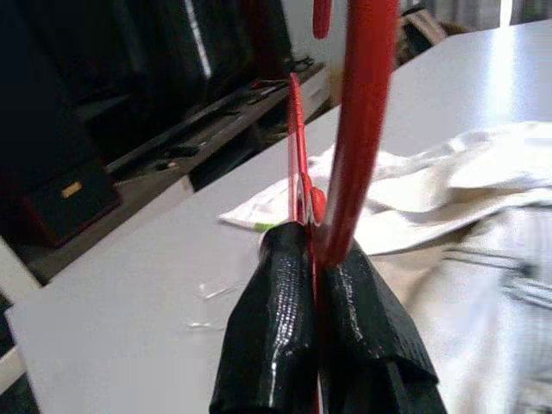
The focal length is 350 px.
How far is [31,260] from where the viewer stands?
77.8 cm

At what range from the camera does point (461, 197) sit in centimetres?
28.2

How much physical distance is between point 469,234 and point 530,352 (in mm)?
96

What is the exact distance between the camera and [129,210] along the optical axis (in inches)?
35.11

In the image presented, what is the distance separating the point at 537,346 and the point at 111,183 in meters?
0.921

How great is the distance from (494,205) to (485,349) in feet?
0.403

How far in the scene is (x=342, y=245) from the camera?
0.062 metres

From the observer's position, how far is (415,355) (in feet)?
0.187

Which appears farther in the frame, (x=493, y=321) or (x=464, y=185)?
(x=464, y=185)

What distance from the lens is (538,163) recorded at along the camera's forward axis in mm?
265

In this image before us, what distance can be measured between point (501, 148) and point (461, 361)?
22.7 cm

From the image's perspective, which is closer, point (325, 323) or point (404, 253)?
point (325, 323)

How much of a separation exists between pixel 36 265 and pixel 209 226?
0.543 meters

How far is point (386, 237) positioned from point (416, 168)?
0.536 ft

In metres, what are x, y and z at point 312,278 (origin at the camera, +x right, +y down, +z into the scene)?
(0.007, 0.015, 0.071)

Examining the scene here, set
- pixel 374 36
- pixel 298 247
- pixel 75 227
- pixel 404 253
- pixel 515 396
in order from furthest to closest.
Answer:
pixel 75 227 → pixel 404 253 → pixel 515 396 → pixel 298 247 → pixel 374 36

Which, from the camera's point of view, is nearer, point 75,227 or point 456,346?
point 456,346

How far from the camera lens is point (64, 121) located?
808mm

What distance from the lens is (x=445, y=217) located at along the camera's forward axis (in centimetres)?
28.0

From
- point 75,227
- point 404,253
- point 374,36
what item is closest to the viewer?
point 374,36

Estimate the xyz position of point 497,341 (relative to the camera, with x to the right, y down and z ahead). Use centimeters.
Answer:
(9.6, 5.9, 15.3)

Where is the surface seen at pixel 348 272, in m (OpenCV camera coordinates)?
(0.013, 0.012, 0.066)

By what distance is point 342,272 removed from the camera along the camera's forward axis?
2.60 inches
